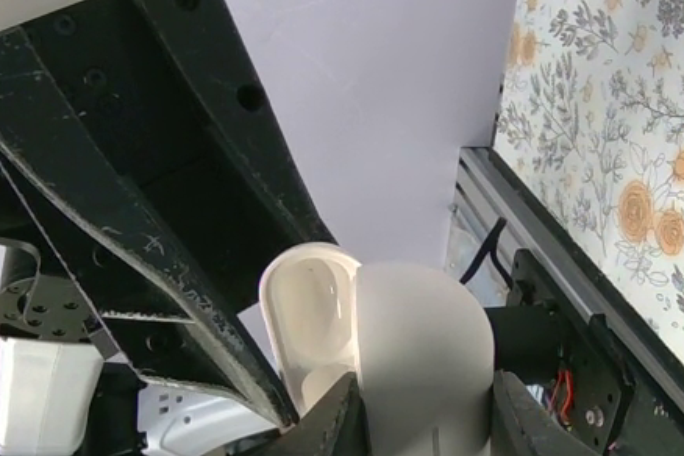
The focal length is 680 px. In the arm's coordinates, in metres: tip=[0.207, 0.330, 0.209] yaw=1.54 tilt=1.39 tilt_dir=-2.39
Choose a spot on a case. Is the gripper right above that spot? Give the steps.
Case: at (428, 372)
Going straight down, the gripper lands at: (429, 384)
Offset right in the image ≈ 0.024 m
Offset up in the image ≈ 0.008 m
Image right, in the arm's axes = (cos(yaw), sin(yaw)) = (cos(1.54), sin(1.54)) = (0.031, 1.000)
Image up, in the arm's axes = (-sin(yaw), cos(yaw)) = (-1.000, 0.031)
Move = offset right × image right + offset up × image up = 0.024 × (0.031, 1.000) + 0.008 × (-1.000, 0.031) = (-0.007, 0.024) m
Target = tip + move = (0.207, 0.330) + (-0.007, 0.024) = (0.200, 0.354) m
Length of the move = √((-0.007)² + 0.024²) = 0.025 m
Lined up (within 0.02 m)? 0.025 ≥ 0.02, so no
